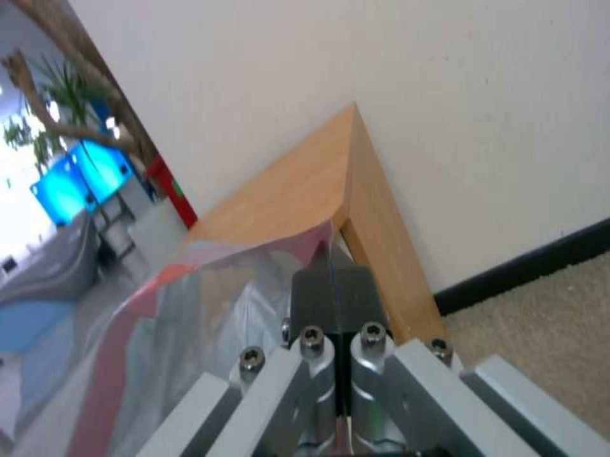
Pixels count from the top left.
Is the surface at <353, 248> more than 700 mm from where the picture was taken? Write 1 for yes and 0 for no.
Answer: 0
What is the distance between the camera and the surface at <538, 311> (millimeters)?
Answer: About 643 mm.
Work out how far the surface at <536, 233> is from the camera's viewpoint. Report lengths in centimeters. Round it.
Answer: About 67 cm.
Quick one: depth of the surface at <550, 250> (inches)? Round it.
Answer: About 27 in.
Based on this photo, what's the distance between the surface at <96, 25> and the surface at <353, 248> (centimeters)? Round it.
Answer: About 65 cm.
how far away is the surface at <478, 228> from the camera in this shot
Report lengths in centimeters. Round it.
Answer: About 68 cm.
